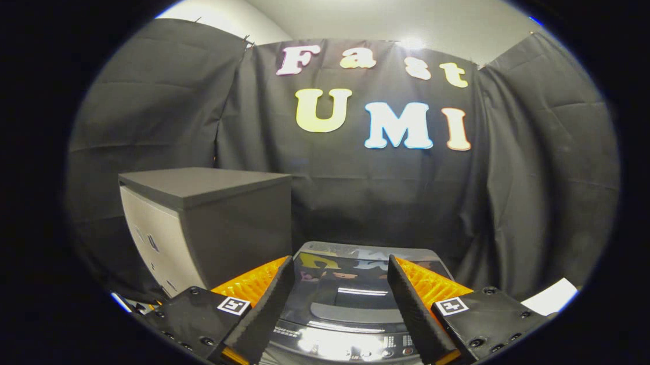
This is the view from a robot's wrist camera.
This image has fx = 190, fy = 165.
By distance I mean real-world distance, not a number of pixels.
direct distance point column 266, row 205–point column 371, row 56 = 1243 millimetres.
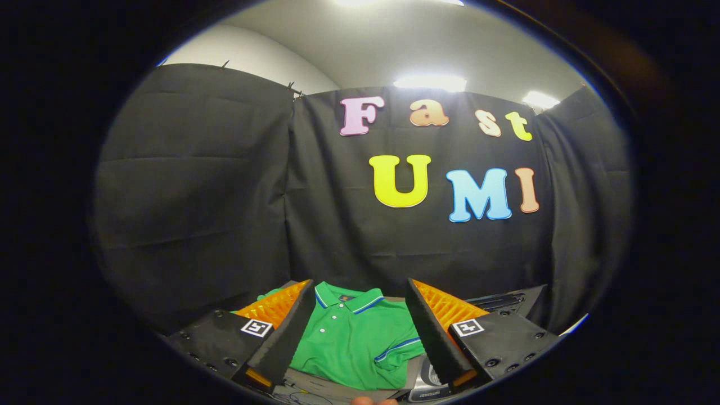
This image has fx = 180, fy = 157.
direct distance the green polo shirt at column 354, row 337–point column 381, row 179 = 832 millimetres.
